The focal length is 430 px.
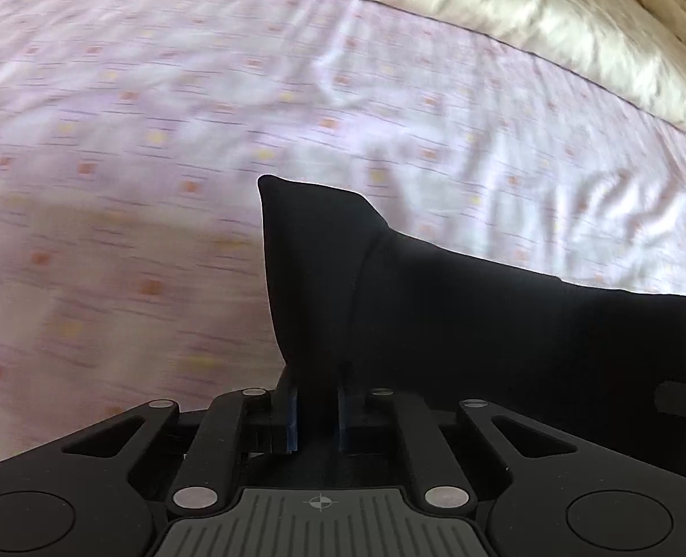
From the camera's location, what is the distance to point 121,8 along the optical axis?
39.1 centimetres

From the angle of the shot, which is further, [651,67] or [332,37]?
[651,67]

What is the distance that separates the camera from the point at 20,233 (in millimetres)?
237

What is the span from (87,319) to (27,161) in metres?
0.16

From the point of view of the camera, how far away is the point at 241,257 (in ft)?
0.88

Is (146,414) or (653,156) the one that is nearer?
(146,414)

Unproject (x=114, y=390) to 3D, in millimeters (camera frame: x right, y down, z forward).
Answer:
(-130, 65, 213)

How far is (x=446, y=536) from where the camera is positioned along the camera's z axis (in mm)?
52

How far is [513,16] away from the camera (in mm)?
460

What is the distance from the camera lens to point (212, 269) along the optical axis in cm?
26.1

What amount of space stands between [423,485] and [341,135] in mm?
310

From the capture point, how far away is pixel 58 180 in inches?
10.33

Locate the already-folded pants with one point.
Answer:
(467, 328)

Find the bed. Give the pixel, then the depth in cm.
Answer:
[95, 179], 27.0 cm

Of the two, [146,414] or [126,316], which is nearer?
[146,414]

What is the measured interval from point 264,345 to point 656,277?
1.287 ft

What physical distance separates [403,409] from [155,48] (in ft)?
1.38

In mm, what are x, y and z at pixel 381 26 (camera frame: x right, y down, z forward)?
(51, -310, 458)

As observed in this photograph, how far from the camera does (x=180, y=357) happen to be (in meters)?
0.23
